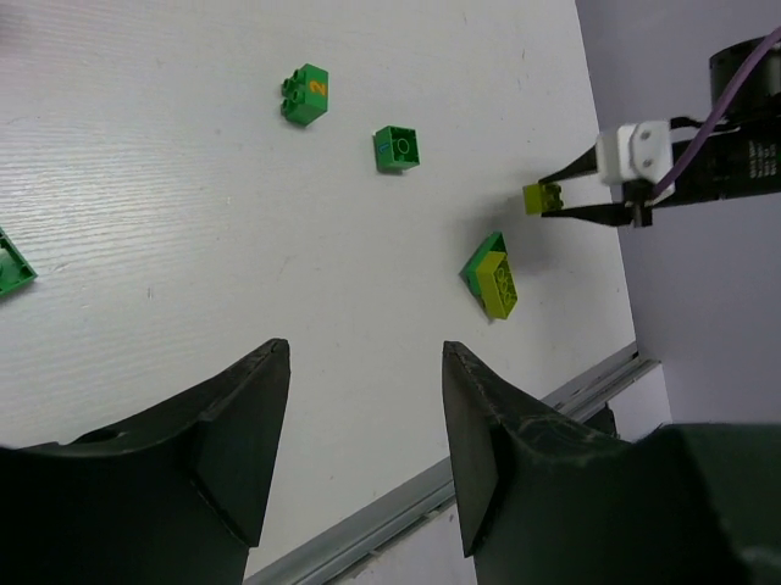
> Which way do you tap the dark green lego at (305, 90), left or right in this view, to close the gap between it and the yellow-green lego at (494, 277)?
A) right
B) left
A)
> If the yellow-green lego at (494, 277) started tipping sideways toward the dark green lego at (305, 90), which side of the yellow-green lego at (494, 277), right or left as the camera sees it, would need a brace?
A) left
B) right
A)
